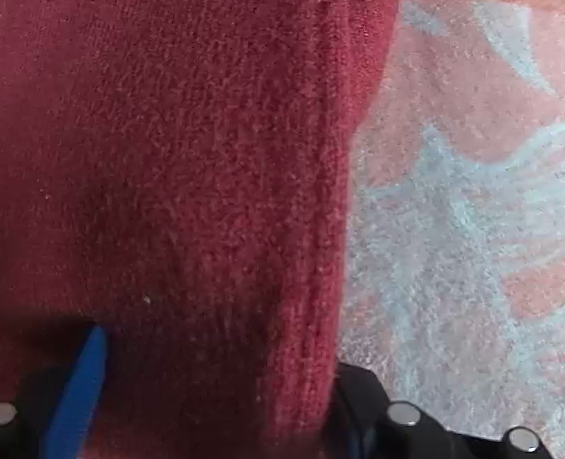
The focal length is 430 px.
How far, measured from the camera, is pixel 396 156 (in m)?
0.117

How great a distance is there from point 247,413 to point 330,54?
89 mm

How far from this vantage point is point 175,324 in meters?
0.102

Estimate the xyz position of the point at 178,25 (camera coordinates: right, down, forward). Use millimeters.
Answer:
(-29, -61, 115)

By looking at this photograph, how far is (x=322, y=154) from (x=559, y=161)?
73 mm

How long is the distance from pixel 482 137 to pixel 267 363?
0.084m

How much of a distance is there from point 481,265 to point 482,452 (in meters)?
0.049

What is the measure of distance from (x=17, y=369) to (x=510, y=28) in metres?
0.196

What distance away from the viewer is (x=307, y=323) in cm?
9.3

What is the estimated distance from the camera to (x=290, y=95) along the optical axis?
10.2 cm

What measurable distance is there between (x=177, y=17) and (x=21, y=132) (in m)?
0.066

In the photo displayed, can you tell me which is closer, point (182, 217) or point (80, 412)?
point (80, 412)

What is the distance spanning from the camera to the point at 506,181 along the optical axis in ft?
0.357

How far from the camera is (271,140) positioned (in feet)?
0.332

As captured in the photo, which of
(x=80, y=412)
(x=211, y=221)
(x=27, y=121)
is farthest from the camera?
(x=27, y=121)

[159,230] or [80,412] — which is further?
[159,230]

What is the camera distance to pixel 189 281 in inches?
3.98

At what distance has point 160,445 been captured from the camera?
10.3 cm

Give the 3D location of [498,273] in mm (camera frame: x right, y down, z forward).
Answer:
(59, 11, 105)

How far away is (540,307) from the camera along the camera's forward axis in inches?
3.96

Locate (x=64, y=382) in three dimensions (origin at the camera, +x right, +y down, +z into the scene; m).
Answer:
(-0.046, 0.034, 0.080)

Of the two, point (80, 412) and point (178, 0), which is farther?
point (178, 0)

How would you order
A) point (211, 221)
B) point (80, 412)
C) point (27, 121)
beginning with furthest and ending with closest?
point (27, 121) → point (211, 221) → point (80, 412)
